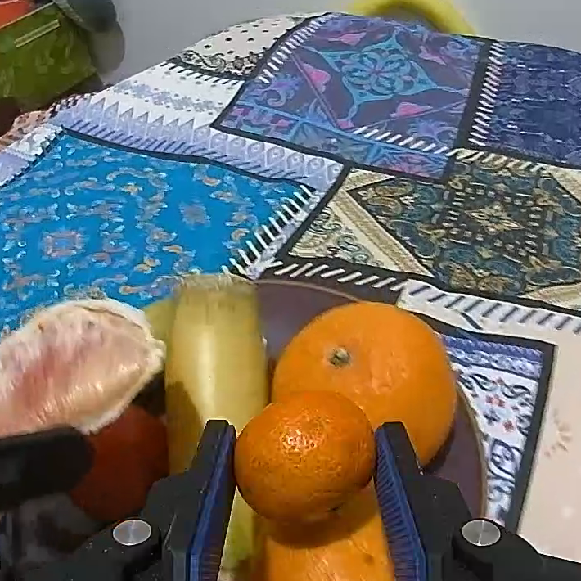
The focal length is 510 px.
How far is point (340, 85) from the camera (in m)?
0.435
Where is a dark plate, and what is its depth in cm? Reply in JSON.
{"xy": [467, 438], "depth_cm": 18.2}
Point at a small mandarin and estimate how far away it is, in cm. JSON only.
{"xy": [305, 454], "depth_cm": 10.7}
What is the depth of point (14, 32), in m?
1.112
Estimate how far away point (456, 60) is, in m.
0.455
